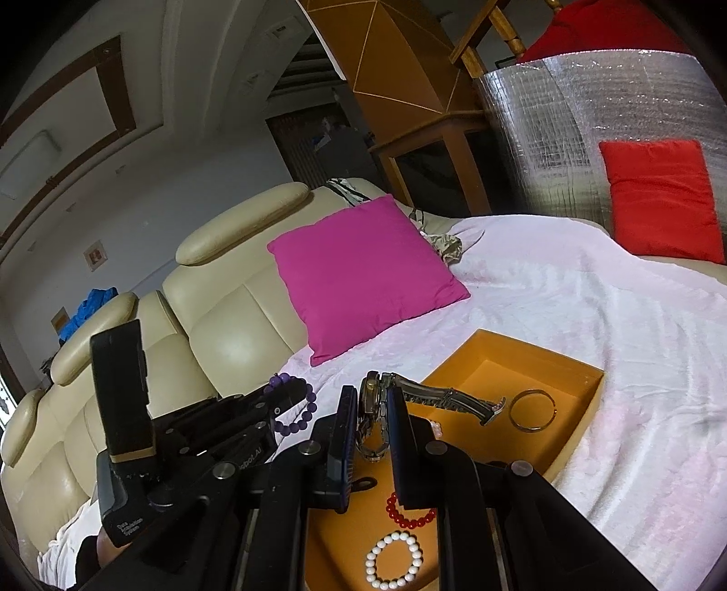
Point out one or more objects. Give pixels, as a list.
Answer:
- red bead bracelet [409, 516]
- white bead bracelet [392, 561]
- metal wristwatch [435, 398]
- gold bangle [532, 408]
- box [586, 404]

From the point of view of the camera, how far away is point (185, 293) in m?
0.74

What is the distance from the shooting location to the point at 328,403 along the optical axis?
1.641ft

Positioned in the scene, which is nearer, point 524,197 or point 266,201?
point 266,201

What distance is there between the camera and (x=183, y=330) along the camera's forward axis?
32.77 inches

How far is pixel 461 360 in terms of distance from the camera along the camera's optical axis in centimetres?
37.6

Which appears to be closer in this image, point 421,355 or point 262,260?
point 421,355

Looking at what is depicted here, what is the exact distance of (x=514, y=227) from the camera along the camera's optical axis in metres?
0.65

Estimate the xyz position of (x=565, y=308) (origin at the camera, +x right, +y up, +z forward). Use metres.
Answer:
(0.361, 0.021, 0.419)

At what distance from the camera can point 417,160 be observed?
0.96 m

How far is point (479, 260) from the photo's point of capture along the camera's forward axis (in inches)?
26.23

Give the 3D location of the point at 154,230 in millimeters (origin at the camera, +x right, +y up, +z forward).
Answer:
(-3128, 1316, 3060)

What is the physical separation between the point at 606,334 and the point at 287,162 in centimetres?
482.7

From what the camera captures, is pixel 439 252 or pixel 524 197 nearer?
pixel 439 252

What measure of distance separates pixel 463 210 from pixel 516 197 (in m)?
0.26

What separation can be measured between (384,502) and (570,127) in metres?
1.13

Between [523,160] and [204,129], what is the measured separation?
417.3 cm

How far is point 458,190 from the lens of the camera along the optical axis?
92.8 centimetres
